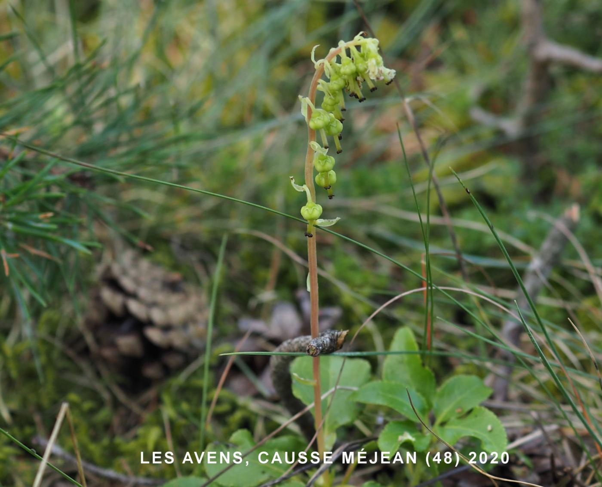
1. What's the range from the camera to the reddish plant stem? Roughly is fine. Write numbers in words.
twenty-one centimetres
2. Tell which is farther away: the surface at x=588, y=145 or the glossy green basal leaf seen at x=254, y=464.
the surface at x=588, y=145
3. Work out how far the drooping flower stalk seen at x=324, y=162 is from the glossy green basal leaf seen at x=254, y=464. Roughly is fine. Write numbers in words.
ten centimetres
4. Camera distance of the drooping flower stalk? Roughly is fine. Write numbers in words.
twenty centimetres
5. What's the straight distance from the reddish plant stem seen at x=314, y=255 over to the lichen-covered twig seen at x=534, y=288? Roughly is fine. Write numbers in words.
twelve centimetres
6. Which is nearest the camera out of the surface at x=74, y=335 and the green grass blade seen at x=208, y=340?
the green grass blade seen at x=208, y=340
